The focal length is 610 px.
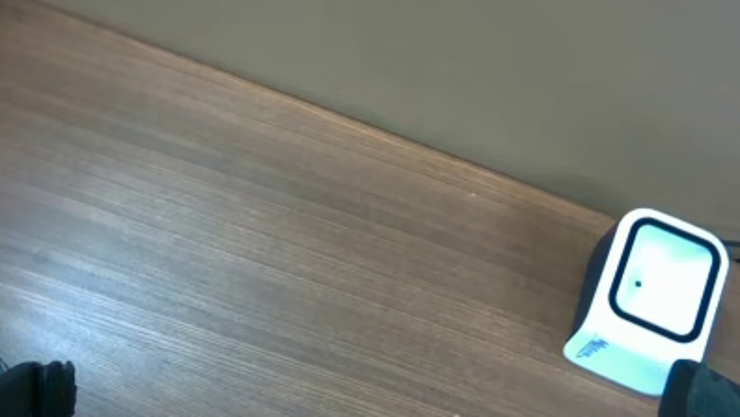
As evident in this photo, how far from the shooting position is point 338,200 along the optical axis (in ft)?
1.837

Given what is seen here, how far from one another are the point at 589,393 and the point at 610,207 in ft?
0.602

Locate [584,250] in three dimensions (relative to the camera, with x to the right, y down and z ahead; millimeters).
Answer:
(199, 38, 566)

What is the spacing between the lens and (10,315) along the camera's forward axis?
0.471m

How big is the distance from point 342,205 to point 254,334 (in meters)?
0.141

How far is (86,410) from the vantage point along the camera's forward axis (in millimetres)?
445

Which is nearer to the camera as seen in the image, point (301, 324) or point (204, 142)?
point (301, 324)

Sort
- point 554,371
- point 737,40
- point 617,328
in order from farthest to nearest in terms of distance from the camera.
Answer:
point 554,371 > point 617,328 > point 737,40

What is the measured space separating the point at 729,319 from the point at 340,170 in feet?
1.239

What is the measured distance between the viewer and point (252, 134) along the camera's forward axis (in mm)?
584

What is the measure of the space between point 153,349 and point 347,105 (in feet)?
0.944

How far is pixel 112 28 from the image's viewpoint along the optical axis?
0.632m

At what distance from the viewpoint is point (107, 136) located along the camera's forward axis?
22.17 inches

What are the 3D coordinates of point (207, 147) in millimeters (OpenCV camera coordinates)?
(-154, -58, 571)

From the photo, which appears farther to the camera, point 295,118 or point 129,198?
point 295,118

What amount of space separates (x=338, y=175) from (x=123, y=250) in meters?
0.200

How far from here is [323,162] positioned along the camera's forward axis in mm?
578

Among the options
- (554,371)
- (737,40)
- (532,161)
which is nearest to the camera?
(737,40)

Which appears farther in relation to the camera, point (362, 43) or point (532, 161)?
point (532, 161)

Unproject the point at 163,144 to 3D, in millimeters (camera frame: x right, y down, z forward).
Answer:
(-196, -61, 567)

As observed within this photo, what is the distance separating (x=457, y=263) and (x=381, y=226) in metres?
0.076

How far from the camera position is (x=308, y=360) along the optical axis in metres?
0.484

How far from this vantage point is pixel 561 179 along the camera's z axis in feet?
1.903
